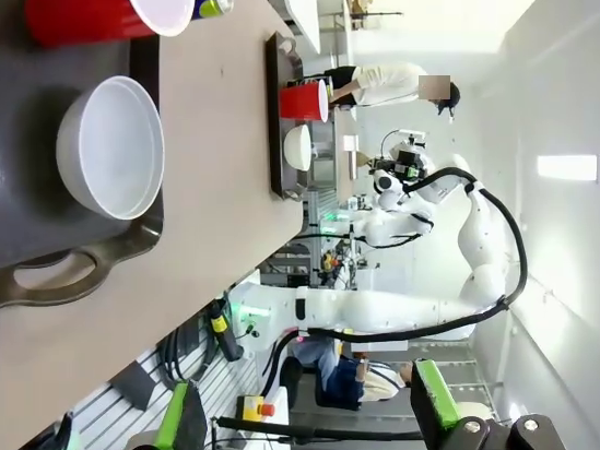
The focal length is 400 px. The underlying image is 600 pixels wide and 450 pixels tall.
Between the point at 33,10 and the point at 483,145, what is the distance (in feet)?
16.299

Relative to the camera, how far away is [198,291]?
20.66 inches

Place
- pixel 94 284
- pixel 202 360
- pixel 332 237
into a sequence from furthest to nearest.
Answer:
pixel 332 237 > pixel 202 360 > pixel 94 284

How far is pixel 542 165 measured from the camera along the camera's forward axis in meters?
3.156

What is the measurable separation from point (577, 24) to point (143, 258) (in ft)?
11.891

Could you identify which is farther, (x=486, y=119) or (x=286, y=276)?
(x=486, y=119)

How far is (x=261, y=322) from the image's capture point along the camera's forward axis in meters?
1.034

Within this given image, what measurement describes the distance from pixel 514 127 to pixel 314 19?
10.217 ft

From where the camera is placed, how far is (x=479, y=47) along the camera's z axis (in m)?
3.824

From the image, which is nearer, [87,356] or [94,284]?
[94,284]

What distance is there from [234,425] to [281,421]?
1.940 ft

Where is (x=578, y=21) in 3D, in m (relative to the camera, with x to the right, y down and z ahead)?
(2.322, -1.686, 2.385)

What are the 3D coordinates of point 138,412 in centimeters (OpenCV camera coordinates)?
(-26.9, 31.4, 57.5)

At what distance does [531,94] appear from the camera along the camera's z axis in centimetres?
329.6

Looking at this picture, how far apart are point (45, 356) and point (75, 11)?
250 mm

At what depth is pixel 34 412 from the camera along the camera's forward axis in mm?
228

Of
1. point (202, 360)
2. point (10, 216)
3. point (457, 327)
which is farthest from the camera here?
point (457, 327)

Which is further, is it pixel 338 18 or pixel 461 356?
pixel 461 356

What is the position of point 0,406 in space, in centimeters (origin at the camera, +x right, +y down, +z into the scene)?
(-20.7, 12.6, 19.7)

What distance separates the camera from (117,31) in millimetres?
216

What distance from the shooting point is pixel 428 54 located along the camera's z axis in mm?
4014

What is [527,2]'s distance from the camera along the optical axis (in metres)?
3.262

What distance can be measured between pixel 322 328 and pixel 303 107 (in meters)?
0.554
